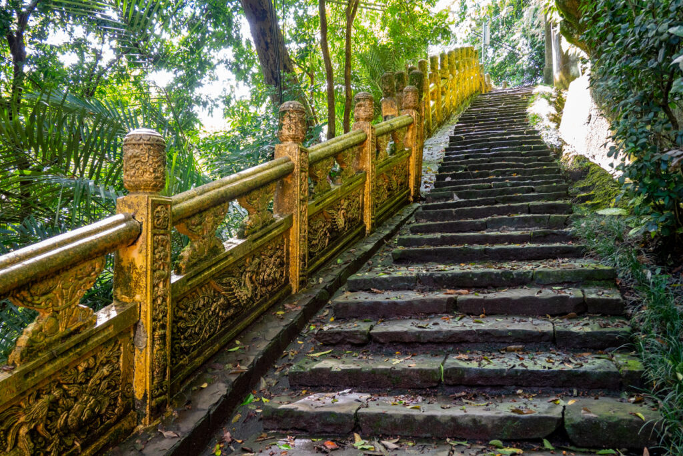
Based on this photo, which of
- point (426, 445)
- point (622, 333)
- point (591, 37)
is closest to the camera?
point (426, 445)

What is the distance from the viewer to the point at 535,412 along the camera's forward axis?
2537 millimetres

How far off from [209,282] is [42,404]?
121 cm

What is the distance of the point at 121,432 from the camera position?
96.3 inches

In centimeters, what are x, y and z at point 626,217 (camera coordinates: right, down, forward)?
(241, -8, 420)

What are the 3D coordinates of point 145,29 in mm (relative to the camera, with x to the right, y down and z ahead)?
(-1745, -1766, 4434)

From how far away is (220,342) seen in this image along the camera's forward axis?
3209mm

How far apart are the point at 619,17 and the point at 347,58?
3176 mm

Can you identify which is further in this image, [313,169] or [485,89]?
[485,89]

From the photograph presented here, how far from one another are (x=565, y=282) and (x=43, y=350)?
3474 mm

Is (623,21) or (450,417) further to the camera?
(623,21)

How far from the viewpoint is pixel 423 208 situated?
6414 millimetres

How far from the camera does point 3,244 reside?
312 centimetres

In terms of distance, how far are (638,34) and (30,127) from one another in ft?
14.2

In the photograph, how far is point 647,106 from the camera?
12.5ft

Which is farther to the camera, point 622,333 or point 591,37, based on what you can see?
point 591,37

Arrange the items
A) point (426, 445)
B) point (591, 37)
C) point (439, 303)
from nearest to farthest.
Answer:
point (426, 445) < point (439, 303) < point (591, 37)

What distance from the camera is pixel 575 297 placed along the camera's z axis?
3.44m

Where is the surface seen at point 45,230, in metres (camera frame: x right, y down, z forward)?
(-1.98, 0.01, 3.33)

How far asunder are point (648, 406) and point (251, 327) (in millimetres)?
2429

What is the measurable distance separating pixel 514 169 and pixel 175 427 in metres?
6.32

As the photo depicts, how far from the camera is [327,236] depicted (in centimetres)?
471

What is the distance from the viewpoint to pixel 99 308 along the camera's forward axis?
11.3 feet
